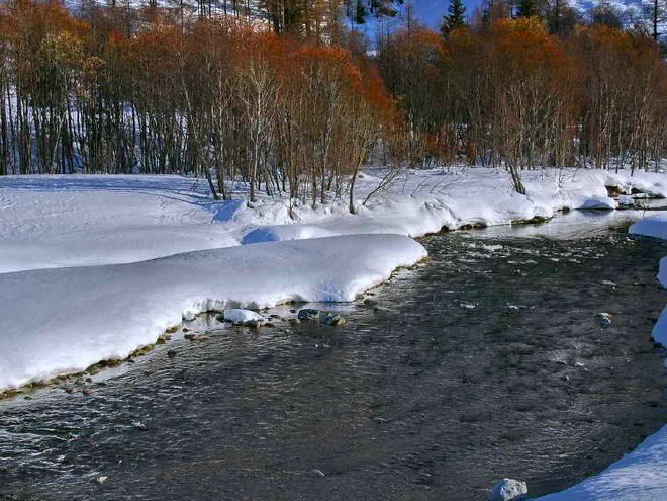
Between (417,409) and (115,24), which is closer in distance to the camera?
(417,409)

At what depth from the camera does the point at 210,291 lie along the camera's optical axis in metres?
16.7

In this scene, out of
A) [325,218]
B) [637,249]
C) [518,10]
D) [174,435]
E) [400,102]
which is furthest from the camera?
[518,10]

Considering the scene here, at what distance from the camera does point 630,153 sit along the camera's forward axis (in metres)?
51.6

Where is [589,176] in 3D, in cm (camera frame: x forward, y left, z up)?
(3989, -1492, 430)

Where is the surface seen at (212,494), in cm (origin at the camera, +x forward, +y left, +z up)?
(827, 140, -284)

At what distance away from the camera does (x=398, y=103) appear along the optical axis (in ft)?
168

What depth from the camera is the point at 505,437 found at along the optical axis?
9.56 m

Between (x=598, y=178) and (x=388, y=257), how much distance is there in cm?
2401

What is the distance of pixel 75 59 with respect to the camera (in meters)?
40.7

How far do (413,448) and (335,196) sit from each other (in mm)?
21863

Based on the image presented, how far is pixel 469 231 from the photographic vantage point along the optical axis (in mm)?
29909

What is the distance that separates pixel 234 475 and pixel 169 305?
7497 mm

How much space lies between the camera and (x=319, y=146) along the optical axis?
29.3 meters

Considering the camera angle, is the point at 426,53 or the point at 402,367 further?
the point at 426,53

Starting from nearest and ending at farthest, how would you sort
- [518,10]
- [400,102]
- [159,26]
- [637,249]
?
[637,249] < [159,26] < [400,102] < [518,10]

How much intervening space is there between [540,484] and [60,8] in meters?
50.2

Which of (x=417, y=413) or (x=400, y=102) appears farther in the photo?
(x=400, y=102)

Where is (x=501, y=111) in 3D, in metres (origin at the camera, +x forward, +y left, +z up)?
(40.04, -9.77, 8.05)

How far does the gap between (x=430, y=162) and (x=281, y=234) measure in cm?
3155

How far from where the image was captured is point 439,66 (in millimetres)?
54498

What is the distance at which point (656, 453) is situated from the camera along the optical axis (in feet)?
25.3

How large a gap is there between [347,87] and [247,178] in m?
6.46
